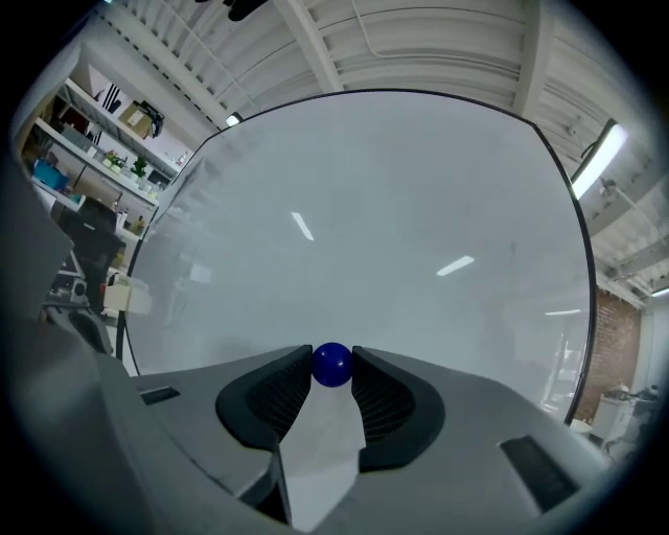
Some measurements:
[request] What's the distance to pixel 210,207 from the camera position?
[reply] 27.3 centimetres
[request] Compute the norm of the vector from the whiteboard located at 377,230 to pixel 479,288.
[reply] 13.5 centimetres
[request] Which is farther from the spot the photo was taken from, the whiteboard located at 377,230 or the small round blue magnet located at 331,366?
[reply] the whiteboard
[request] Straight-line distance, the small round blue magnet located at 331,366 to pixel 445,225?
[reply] 19.3 centimetres
